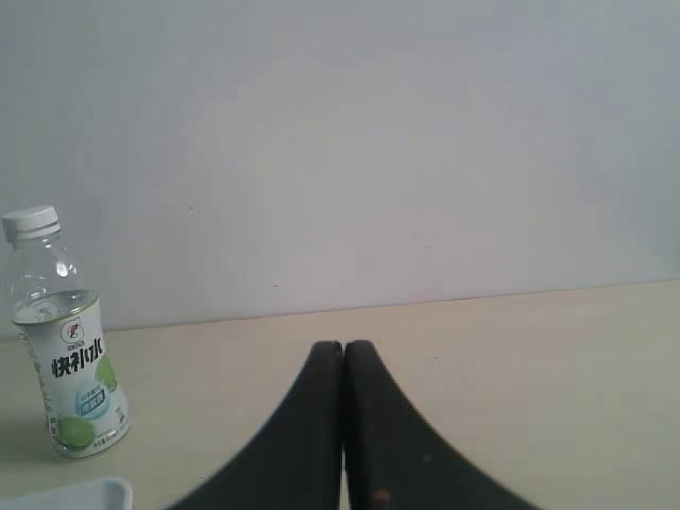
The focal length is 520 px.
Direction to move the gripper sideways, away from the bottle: right.
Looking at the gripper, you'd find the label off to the left in this shot.
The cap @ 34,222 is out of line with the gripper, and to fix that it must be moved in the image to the right.
